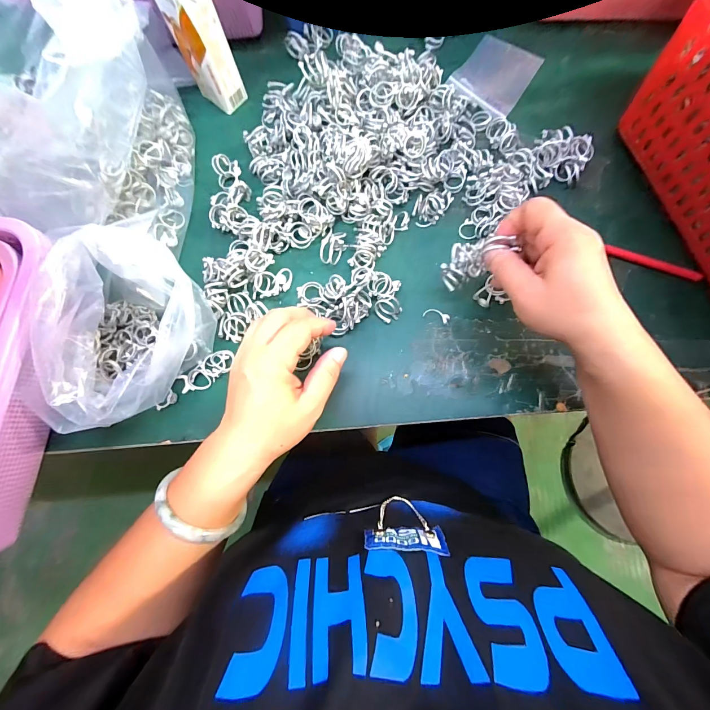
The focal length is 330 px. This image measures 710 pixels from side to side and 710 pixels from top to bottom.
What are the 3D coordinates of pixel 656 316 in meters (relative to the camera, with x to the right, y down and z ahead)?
(0.289, -0.037, 0.312)

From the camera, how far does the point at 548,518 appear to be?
883 millimetres

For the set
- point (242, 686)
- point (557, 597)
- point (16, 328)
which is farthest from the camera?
point (16, 328)

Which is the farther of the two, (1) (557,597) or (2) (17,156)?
(2) (17,156)

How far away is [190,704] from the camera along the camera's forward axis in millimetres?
140

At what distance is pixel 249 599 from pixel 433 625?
0.10m

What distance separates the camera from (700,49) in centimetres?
27.1

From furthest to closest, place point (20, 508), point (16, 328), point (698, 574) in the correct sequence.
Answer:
point (20, 508), point (16, 328), point (698, 574)

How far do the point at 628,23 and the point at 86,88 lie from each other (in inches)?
24.84

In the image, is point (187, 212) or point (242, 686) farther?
point (187, 212)

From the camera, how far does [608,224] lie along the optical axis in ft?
1.13

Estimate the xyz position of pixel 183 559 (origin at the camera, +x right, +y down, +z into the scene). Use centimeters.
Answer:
(-12.2, 14.5, 23.1)

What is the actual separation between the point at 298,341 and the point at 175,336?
120 millimetres

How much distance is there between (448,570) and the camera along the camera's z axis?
0.19 metres

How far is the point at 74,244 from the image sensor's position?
0.25m

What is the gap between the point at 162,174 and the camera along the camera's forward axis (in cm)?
36.4

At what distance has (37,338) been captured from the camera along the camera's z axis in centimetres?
25.0

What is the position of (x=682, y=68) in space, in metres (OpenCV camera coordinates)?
(0.288, -0.253, 0.287)

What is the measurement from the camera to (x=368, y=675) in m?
0.15

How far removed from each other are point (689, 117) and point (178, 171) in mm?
506

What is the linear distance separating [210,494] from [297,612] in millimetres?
99

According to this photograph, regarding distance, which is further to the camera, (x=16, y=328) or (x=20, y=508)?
(x=20, y=508)
